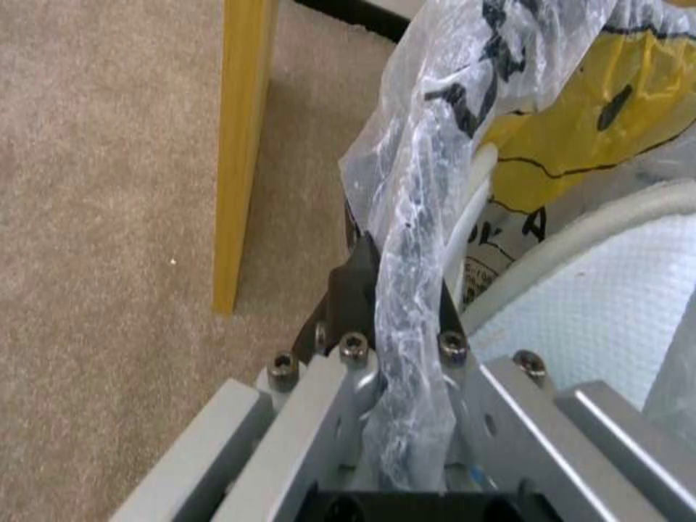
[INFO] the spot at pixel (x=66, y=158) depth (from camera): 47 centimetres
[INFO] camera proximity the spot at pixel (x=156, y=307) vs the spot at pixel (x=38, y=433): the spot at pixel (x=38, y=433)
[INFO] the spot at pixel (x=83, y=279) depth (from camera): 40 centimetres
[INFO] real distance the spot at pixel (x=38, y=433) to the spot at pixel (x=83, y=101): 37 centimetres
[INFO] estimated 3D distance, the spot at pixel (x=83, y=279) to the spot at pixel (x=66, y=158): 15 centimetres
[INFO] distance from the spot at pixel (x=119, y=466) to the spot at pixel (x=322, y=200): 36 centimetres
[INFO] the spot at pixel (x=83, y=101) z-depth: 52 centimetres
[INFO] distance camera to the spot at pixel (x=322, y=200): 56 centimetres
